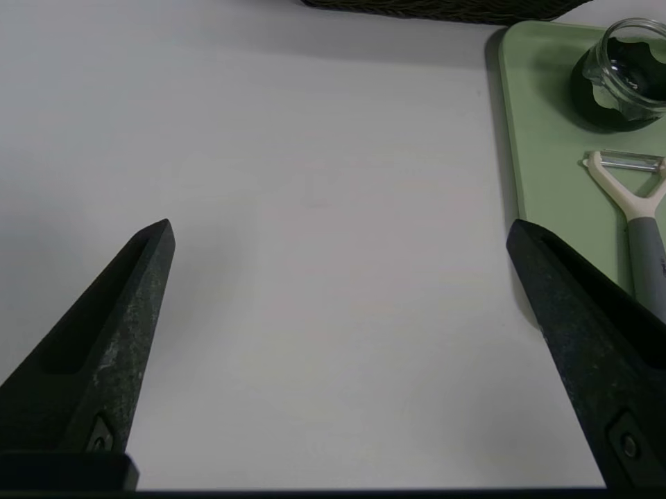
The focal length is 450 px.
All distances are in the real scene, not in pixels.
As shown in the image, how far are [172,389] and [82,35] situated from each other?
27.6 cm

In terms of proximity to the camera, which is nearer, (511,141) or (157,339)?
(157,339)

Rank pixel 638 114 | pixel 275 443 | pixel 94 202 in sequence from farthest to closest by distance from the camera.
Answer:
pixel 638 114 → pixel 94 202 → pixel 275 443

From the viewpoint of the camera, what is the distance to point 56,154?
29.9 centimetres

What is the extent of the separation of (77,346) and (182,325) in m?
0.21

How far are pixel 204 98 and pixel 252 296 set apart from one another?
0.16 meters

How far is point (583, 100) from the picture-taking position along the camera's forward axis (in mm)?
363

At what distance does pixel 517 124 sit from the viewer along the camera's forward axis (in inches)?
14.42

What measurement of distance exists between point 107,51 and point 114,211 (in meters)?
0.13

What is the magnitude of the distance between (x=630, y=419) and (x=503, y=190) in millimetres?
289

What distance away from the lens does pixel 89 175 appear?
11.75 inches

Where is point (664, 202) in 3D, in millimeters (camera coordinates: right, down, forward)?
(259, -37, 367)

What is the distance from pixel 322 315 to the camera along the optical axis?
0.30 m

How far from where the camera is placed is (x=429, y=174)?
0.34 metres

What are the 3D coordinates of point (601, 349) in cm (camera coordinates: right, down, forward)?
(5.0, 1.9, 8.7)

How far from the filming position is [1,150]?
0.960ft

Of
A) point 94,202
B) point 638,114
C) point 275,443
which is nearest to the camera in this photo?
point 275,443

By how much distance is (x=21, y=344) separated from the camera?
261 millimetres

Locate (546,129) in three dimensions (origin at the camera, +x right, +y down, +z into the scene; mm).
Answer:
(170, -96, 369)

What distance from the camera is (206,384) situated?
273mm

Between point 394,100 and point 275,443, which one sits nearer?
point 275,443

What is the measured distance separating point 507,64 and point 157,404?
0.36m

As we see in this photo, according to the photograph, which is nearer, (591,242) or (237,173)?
(237,173)
